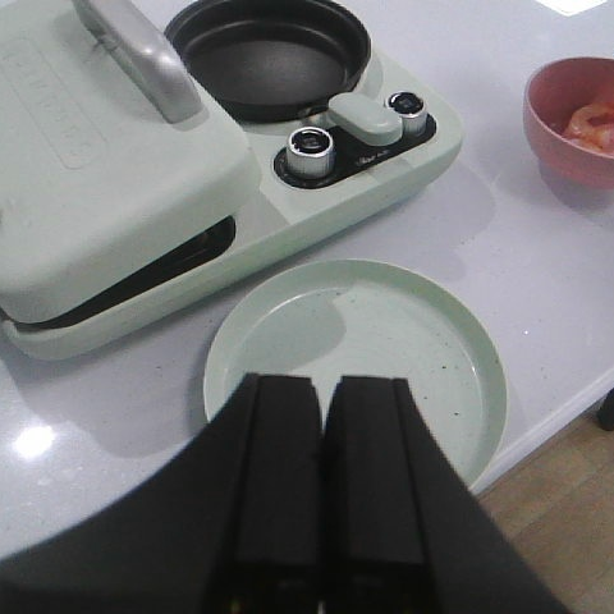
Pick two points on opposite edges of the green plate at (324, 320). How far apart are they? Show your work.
True size ≈ 18.1 cm
Opposite edges: (225, 321), (506, 395)
Apparent size = √((506 − 225)² + (395 − 321)²) = 291 px
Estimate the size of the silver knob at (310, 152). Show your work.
True size ≈ 3.7 cm
Opposite edges: (310, 127), (310, 178)
Apparent size = 178 − 127 = 51 px
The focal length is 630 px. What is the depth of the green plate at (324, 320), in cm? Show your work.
Distance from the camera = focal length × true size / apparent size = 630 × 18.1 / 291 = 39.2 cm
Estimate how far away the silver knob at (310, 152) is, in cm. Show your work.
Distance from the camera = focal length × true size / apparent size = 630 × 3.7 / 51 = 45.7 cm
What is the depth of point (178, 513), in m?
0.073
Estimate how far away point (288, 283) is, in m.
0.430
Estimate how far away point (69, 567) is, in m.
0.063
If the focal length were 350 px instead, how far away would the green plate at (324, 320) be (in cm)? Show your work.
Distance from the camera = focal length × true size / apparent size = 350 × 18.1 / 291 = 21.8 cm
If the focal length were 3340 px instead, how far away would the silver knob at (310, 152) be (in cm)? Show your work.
Distance from the camera = focal length × true size / apparent size = 3340 × 3.7 / 51 = 242.3 cm
